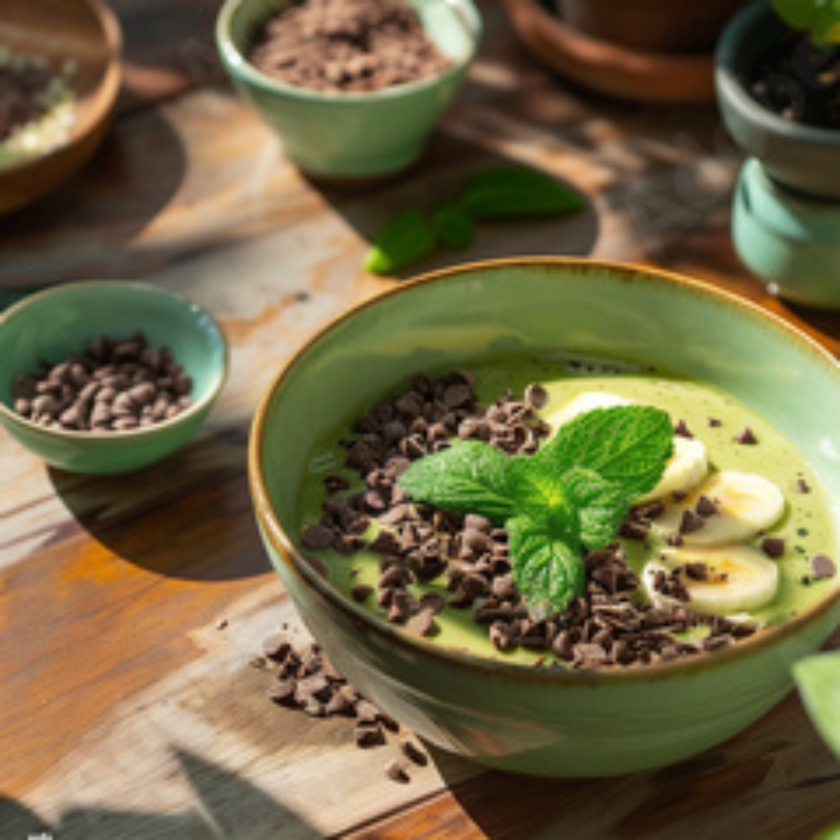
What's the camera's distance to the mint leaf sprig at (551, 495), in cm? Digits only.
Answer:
77.9
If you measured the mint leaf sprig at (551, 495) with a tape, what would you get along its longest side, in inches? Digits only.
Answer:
2.6
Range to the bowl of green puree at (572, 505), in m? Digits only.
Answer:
0.779
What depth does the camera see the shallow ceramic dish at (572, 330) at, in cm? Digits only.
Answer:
86.1
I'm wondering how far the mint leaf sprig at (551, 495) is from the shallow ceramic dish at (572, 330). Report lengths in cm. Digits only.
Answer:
9.2
